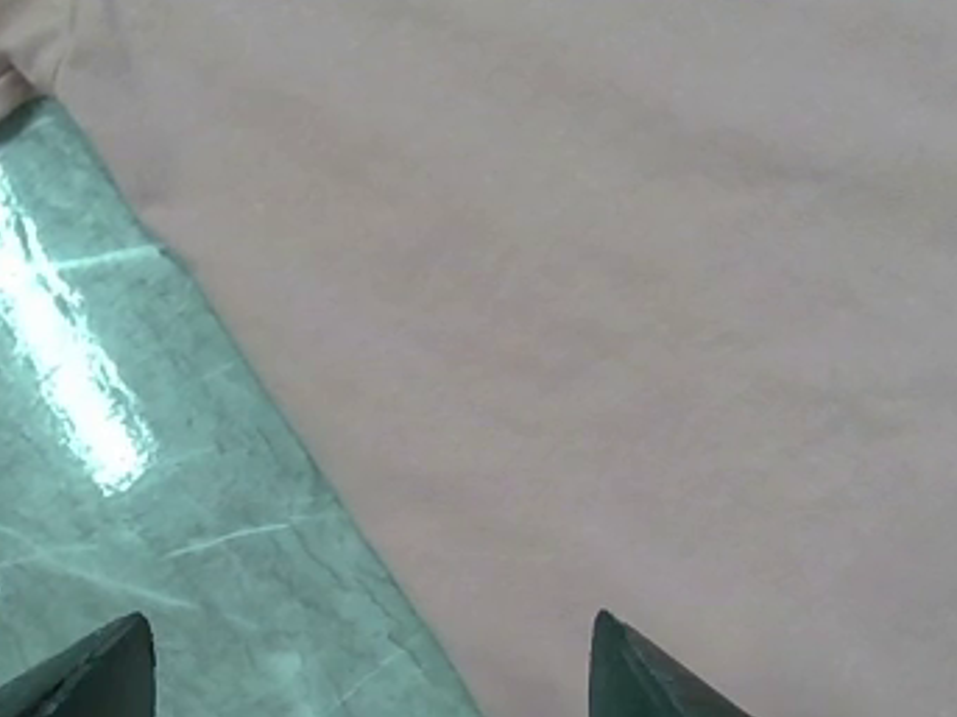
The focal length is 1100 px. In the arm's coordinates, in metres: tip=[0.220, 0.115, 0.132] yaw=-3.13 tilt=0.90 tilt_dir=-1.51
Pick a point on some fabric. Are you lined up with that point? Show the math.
Fabric: pixel (737, 249)
Going straight down, the gripper lands at: (418, 597)
Error right in the picture ≈ 0.078 m
Error up in the picture ≈ 0.085 m
Picture right, in the arm's axes = (cos(yaw), sin(yaw)) = (cos(-3.13), sin(-3.13)) = (-1.000, -0.012)
Picture up, in the arm's axes = (-sin(yaw), cos(yaw)) = (0.012, -1.000)
Move = error right × picture right + error up × picture up = 0.078 × (-1.000, -0.012) + 0.085 × (0.012, -1.000) = (-0.077, -0.086) m
Goal = tip + move = (0.220, 0.115) + (-0.077, -0.086) = (0.143, 0.029) m
Length of the move = √((-0.077)² + (-0.086)²) = 0.115 m
Lined up (within 0.02 m)? 0.115 ≥ 0.02, so no
